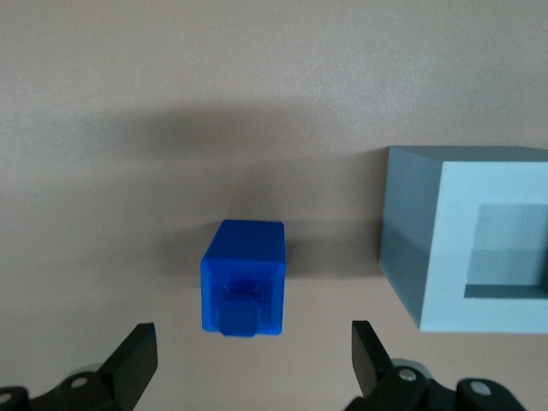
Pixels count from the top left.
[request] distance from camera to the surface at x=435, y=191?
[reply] 157 mm
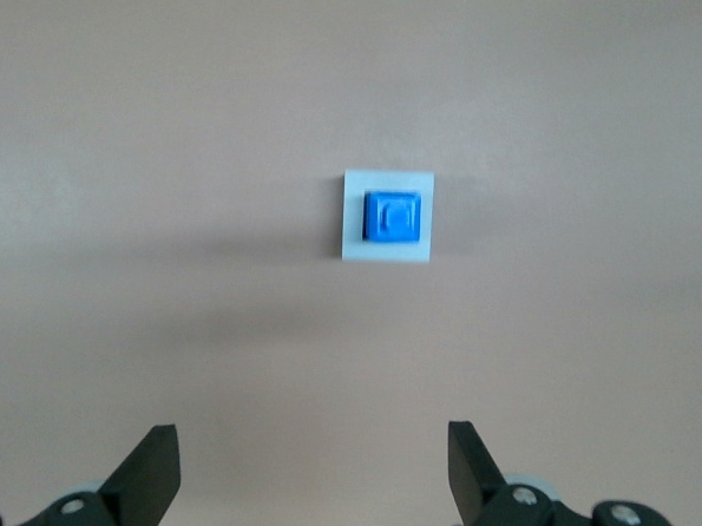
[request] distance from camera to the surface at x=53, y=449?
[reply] 567 mm
